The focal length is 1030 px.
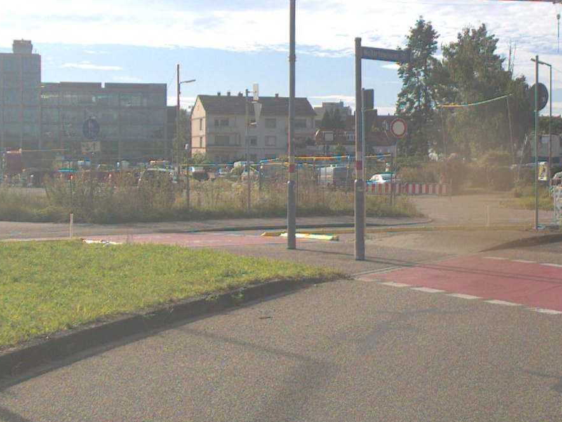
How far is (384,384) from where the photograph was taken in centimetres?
739

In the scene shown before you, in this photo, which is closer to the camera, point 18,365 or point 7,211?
point 18,365

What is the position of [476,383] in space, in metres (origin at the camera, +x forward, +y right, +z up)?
(7.46, 1.43, -1.20)

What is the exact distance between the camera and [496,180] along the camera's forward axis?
6855cm

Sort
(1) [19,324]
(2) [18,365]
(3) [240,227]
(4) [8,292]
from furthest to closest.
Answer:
(3) [240,227] > (4) [8,292] > (1) [19,324] > (2) [18,365]

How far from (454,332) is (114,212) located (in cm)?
2051

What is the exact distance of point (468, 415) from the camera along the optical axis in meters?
6.47

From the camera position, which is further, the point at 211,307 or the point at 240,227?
the point at 240,227

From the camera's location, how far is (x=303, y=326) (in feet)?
33.2

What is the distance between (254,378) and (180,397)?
77 cm

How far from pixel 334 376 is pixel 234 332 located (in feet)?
7.16

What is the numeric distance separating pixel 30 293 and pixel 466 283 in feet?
19.4

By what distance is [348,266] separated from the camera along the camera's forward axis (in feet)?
53.5

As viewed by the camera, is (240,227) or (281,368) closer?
(281,368)

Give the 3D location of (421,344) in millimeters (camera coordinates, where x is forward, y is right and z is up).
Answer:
(9054, 1242, -1130)

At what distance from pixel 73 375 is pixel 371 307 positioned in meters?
4.45

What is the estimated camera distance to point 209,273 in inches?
522

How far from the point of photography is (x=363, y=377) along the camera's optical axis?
25.1 ft

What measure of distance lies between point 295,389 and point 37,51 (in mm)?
4180

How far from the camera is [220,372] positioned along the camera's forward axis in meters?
7.81

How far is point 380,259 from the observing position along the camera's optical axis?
17.4 metres

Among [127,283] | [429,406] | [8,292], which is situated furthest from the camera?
[127,283]

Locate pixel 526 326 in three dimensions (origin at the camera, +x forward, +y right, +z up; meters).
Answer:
(10.07, 2.44, -1.10)
